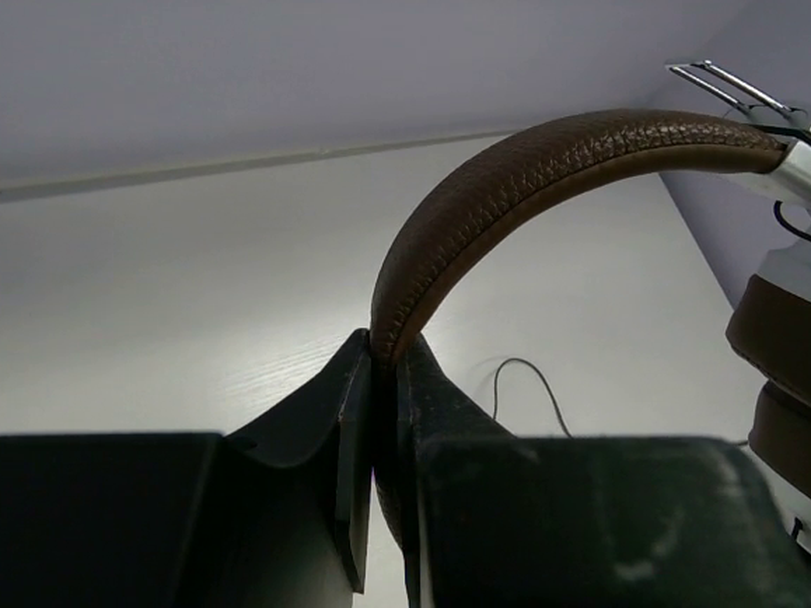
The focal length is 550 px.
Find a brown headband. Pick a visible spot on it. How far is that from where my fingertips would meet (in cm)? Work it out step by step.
Where the fingertips would meet: at (387, 339), depth ≈ 14.9 cm
Brown headband: at (518, 187), depth ≈ 11.0 cm
Ahead = object depth − fingertip depth = 11.0 − 14.9 = -3.9 cm
Right of the fingertips ≈ 2.8 cm
Down from the fingertips ≈ -3.5 cm
Straight-line distance = √(ahead² + right² + down²) = √((-3.9)² + 2.8² + (-3.5)²) = 5.9 cm
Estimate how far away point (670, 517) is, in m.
0.031
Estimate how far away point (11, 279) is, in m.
0.510
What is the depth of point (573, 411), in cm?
65.7
